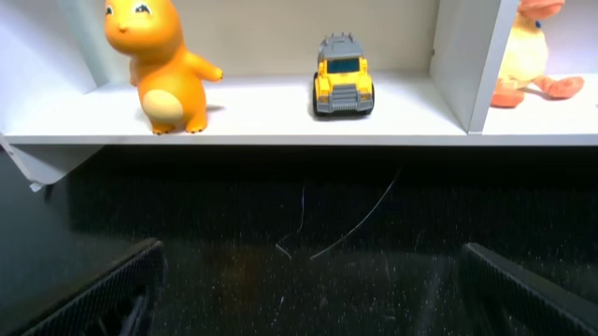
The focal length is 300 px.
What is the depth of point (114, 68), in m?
0.50
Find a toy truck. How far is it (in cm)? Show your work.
Location: (343, 87)
Endpoints: (314, 76), (368, 74)
Size in pixels = sqrt((368 - 314)^2 + (76 - 74)^2) = 54 px
True size ≈ 5.6 cm
Distance from the camera = focal length * true size / size in pixels = 300 * 5.6 / 54 = 31.1 cm
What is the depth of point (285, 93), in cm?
39.8
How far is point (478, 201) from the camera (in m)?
0.34
